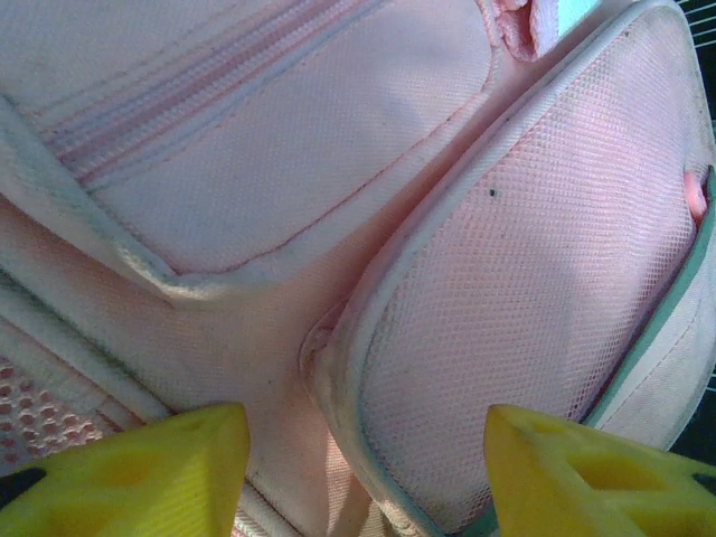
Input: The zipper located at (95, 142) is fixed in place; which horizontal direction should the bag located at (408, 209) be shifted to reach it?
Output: left
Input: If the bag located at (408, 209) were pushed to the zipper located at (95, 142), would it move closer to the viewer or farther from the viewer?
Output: closer
